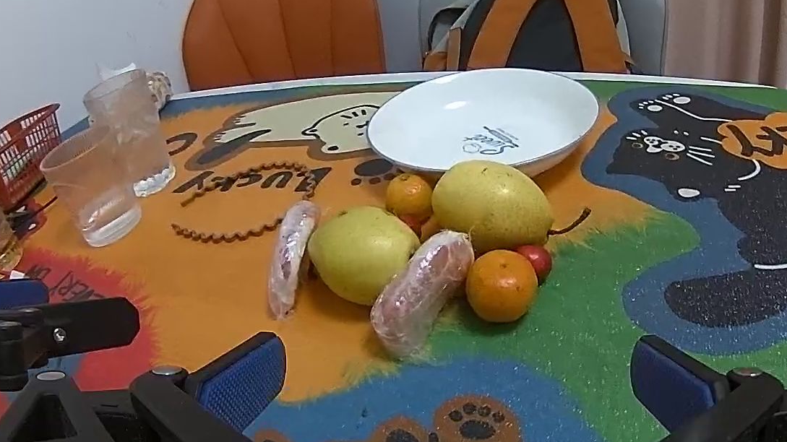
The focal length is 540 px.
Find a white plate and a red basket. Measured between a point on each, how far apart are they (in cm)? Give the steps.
White plate: pixel (518, 117), depth ~ 52.8 cm
Red basket: pixel (8, 159), depth ~ 56.0 cm
Offset in the image plane ~ 68.9 cm
Depth offset = 56.0 - 52.8 = 3.2 cm
Distance = sqrt(offset in the image plane**2 + depth offset**2) = sqrt(68.9**2 + 3.2**2) = 69.0 cm
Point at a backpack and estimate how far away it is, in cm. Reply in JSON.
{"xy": [542, 22], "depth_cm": 85.9}
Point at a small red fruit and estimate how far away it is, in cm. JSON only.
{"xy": [542, 261], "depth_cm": 33.8}
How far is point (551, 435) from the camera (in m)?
0.254
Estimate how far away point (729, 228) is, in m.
0.361
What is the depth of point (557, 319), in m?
0.319
